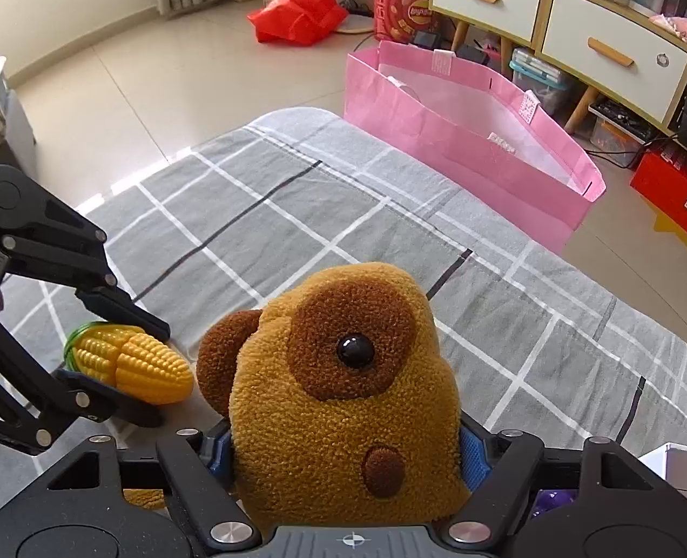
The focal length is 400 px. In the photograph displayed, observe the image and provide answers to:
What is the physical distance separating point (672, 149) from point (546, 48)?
1.288 ft

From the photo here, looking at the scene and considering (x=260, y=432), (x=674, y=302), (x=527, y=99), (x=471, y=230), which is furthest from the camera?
(x=674, y=302)

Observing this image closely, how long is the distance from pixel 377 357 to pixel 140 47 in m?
2.014

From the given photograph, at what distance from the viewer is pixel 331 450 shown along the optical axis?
107 millimetres

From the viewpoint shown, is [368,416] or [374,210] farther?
[374,210]

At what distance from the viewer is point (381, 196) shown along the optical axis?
275 millimetres

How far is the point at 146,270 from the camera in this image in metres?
0.242

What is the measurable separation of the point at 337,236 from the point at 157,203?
147 mm

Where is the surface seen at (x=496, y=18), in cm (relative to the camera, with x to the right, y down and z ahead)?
(39.3, -70.4, 85.6)

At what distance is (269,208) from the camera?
272 millimetres

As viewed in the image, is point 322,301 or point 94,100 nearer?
point 322,301

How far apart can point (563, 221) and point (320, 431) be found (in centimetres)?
25.2

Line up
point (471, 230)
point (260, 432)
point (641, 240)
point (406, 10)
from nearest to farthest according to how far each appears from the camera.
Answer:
1. point (260, 432)
2. point (471, 230)
3. point (641, 240)
4. point (406, 10)

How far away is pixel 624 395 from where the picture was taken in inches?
6.95

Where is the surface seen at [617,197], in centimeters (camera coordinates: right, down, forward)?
(61.4, -20.1, 75.2)

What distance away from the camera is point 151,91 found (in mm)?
1129

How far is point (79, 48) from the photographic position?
5.419 ft

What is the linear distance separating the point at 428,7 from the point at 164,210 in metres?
1.249

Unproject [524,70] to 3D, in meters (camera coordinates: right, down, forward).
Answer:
(0.469, -0.566, 0.894)

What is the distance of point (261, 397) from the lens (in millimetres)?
114

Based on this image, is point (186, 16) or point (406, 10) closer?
point (406, 10)

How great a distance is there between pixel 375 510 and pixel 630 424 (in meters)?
0.160

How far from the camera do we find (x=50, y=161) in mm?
931
